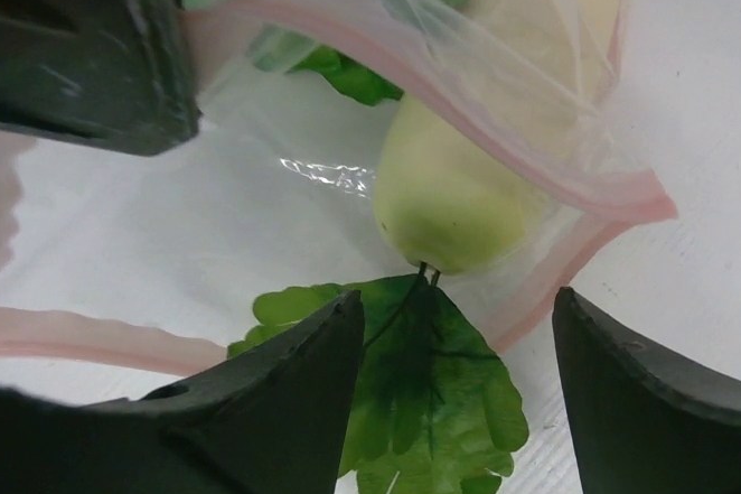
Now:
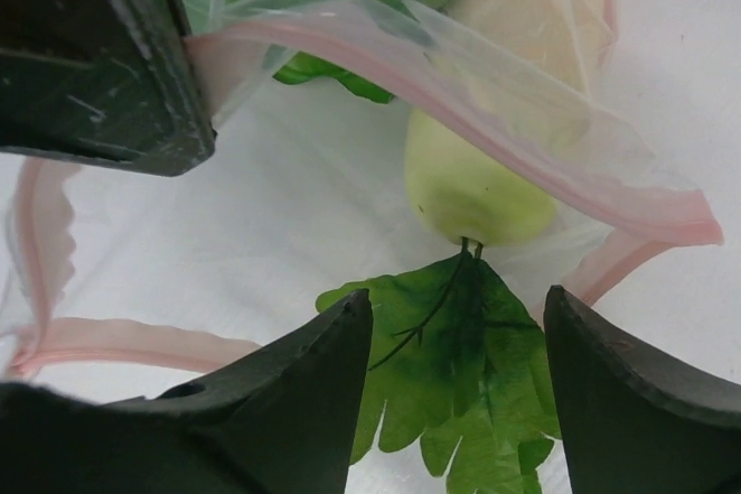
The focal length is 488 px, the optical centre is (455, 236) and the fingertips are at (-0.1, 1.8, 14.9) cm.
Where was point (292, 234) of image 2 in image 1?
[253, 234]
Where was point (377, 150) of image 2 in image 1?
[350, 157]
